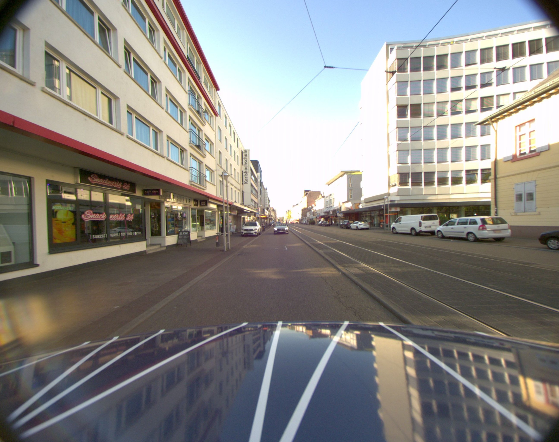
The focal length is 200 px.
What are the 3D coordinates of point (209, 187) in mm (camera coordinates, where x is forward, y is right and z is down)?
(18379, -6683, -3373)

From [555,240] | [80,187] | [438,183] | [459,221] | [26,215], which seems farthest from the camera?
[438,183]

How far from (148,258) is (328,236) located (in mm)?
14617

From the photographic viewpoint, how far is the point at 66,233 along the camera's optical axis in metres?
6.11

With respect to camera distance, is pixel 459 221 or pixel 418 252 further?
pixel 459 221

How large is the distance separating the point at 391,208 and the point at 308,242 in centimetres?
1879

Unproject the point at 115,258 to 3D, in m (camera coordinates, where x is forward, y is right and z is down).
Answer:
(7.82, -6.59, 1.41)

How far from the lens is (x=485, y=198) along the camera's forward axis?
26655 millimetres

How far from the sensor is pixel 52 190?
5.73 m

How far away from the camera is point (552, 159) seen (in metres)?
11.8

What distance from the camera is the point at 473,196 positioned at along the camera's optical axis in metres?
26.8

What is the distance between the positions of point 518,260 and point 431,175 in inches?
964

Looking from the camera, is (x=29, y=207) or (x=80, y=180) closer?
(x=29, y=207)

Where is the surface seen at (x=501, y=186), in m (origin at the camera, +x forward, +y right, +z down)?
(14.56, 16.40, -2.72)

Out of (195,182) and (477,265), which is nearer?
(477,265)

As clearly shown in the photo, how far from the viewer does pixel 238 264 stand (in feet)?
26.3

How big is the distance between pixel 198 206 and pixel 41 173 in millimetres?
9918

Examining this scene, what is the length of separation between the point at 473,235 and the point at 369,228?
751 inches

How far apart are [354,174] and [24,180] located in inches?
1988

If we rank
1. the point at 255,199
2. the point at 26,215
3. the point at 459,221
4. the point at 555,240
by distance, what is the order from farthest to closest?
the point at 255,199 > the point at 459,221 > the point at 555,240 > the point at 26,215

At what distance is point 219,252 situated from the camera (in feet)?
36.2

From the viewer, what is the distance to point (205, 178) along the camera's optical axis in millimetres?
18171

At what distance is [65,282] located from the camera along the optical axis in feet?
18.5
